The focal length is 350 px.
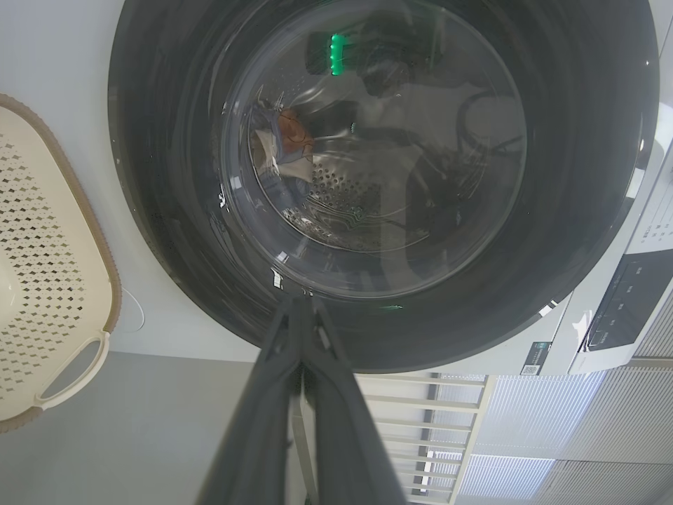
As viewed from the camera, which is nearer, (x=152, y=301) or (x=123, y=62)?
(x=123, y=62)

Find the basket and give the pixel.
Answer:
[66, 224]

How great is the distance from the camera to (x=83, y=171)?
0.36 metres

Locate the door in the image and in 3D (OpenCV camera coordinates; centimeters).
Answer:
[156, 231], at (-18.2, -2.1, 33.4)

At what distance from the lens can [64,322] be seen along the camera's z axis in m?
0.41

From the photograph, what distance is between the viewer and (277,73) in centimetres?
31.0

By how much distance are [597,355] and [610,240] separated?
221mm

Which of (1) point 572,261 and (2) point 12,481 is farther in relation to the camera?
(2) point 12,481

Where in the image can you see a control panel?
(634, 294)

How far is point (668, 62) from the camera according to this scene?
0.25 meters

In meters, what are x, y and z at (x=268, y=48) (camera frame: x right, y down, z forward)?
(-0.059, -0.177, 0.287)

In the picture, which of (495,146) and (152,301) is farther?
(152,301)

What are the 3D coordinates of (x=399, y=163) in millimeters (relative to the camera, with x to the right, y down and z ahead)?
(65, -91, 354)

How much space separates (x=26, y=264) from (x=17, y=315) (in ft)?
0.24

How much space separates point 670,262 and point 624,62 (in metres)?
0.24

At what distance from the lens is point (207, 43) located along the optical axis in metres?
0.26

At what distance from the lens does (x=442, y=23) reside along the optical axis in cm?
26.8

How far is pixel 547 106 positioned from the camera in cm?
26.7

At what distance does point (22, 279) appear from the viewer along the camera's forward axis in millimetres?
407

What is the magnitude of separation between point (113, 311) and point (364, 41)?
42.3 centimetres
